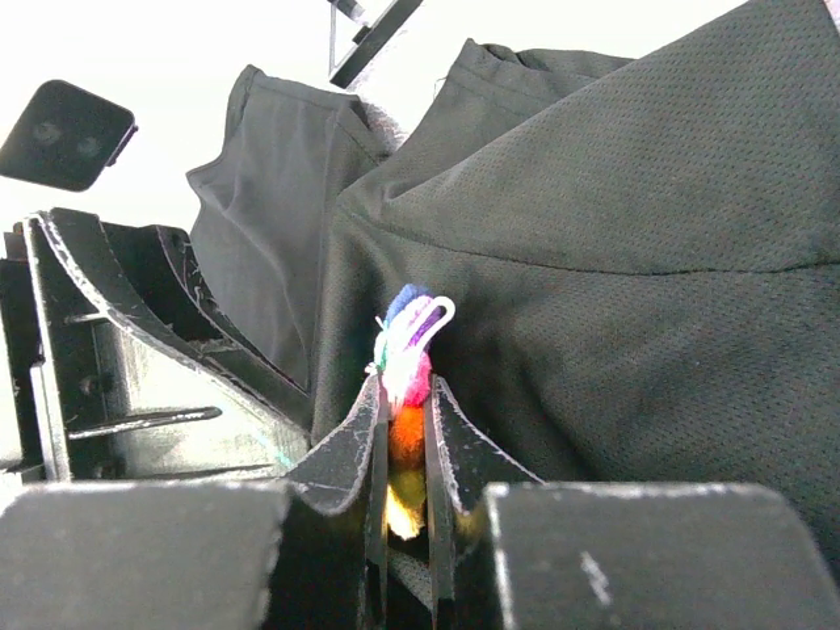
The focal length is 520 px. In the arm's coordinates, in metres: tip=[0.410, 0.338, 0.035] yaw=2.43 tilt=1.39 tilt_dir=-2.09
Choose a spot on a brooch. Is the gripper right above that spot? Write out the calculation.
Brooch: at (410, 352)
Where the gripper would land: (460, 401)
Offset right in the image ≈ 0.012 m, after correcting for the viewing angle (in raw pixels, the point is left of the landing spot)
Offset up in the image ≈ 0.005 m
Image right, in the arm's axes = (cos(yaw), sin(yaw)) = (cos(2.43), sin(2.43)) = (-0.757, 0.653)
Image up, in the arm's axes = (-sin(yaw), cos(yaw)) = (-0.653, -0.757)
Move = offset right × image right + offset up × image up = 0.012 × (-0.757, 0.653) + 0.005 × (-0.653, -0.757) = (-0.012, 0.004) m
New position = tip + move = (0.410, 0.338) + (-0.012, 0.004) = (0.398, 0.342) m
Length of the move = √((-0.012)² + 0.004²) = 0.013 m
Lined up (within 0.02 m)? 0.013 < 0.02, so yes
